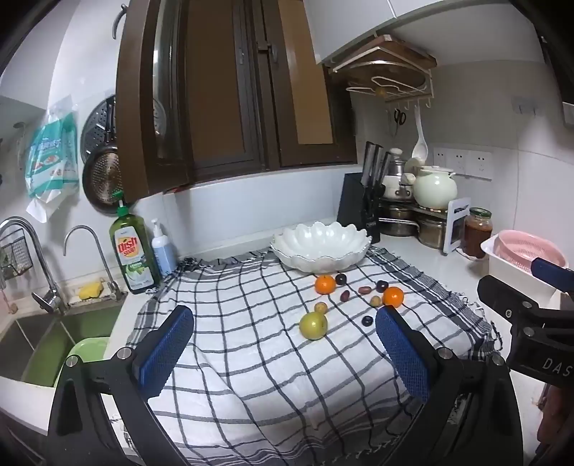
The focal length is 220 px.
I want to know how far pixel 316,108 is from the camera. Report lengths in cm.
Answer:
76.7cm.
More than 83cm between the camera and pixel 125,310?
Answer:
No.
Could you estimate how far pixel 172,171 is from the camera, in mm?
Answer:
Its depth is about 470mm.
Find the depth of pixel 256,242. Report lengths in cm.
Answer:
Its depth is about 73.9cm.
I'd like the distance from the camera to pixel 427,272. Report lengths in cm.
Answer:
Its depth is about 49.0cm.
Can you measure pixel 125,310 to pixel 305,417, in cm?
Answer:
Approximately 51.8cm.
